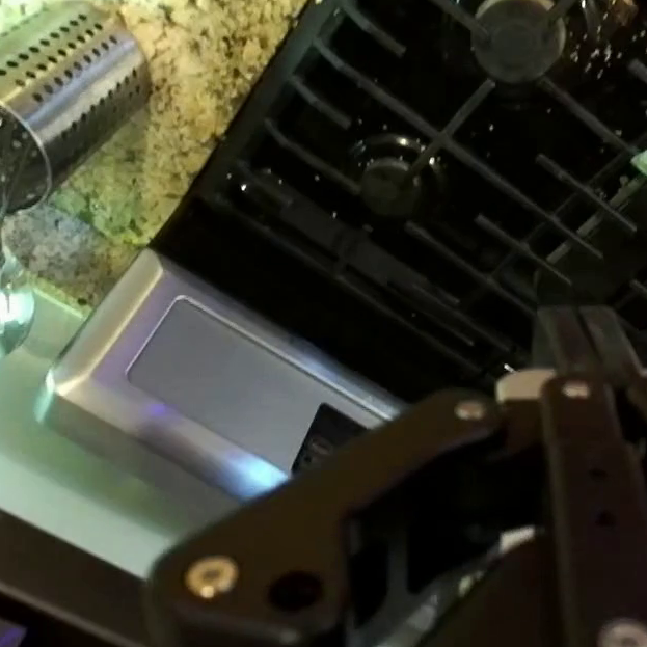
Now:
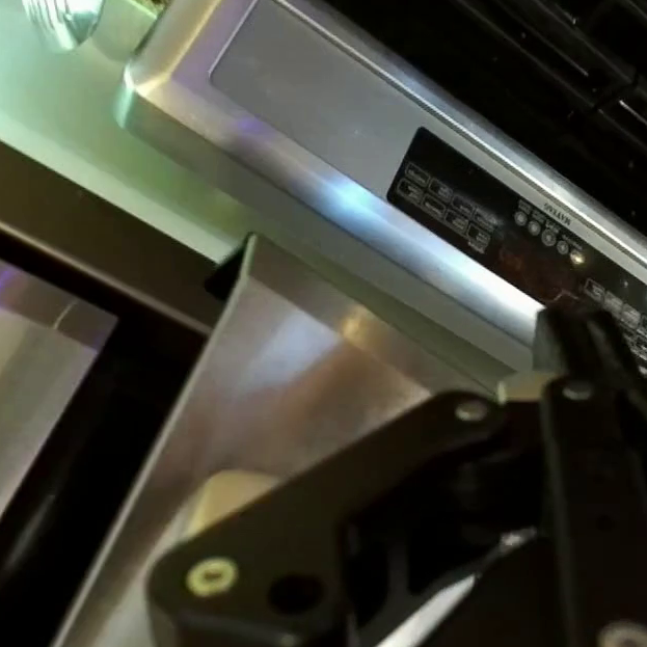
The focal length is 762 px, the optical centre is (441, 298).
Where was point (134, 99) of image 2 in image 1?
[54, 399]
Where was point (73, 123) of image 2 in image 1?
out of view
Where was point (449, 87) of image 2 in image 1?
[350, 363]
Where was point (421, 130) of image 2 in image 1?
[323, 406]
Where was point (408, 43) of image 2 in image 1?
[312, 328]
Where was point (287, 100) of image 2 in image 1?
[198, 388]
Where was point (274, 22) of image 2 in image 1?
[189, 322]
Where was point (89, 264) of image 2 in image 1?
[1, 581]
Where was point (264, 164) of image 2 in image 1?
[174, 449]
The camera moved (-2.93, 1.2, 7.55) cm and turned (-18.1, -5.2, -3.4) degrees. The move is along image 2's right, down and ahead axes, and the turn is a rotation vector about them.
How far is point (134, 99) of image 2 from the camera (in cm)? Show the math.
Match in image 1: (54, 399)
Lens distortion: small
Corrected for the turn = (54, 399) rotated by (18.1, 5.2, 3.4) degrees = (135, 136)
Parallax in y = 136 - 99 = 37 px
Pixels from centre = 136 - 298 = -162 px
Depth = (focal length × move down - pixels from centre × move ahead) / parallax = (762 × 1.2 - (-162) × 7.55) / 37 = (914.4 - (-1223.1)) / 37 = 2137.5 / 37 = 57.8 cm
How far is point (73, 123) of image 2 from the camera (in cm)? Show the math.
Match in image 1: out of view, so can't triangulate
Depth by eye ≈ 68.0 cm
